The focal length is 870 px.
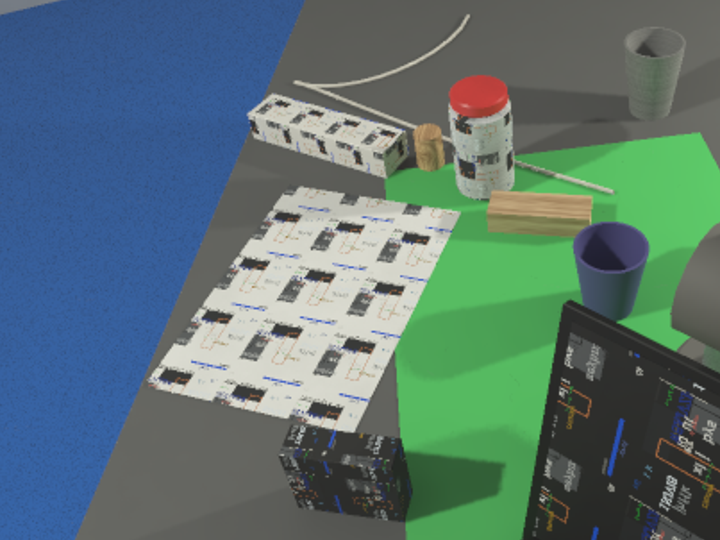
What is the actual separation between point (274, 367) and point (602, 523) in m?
0.356

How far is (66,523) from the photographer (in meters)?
1.721

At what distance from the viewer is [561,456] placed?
0.589 m

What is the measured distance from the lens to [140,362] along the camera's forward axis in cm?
198.0

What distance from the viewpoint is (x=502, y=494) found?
69.4 cm

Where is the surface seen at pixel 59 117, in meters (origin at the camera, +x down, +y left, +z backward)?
(-0.462, 0.888, -2.757)

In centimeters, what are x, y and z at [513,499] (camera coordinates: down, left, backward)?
(18.3, -12.3, -68.9)

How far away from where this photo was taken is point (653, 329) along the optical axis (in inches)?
30.86

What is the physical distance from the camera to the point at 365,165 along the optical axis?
1012 millimetres

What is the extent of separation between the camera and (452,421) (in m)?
0.753

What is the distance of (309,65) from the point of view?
1.214 meters
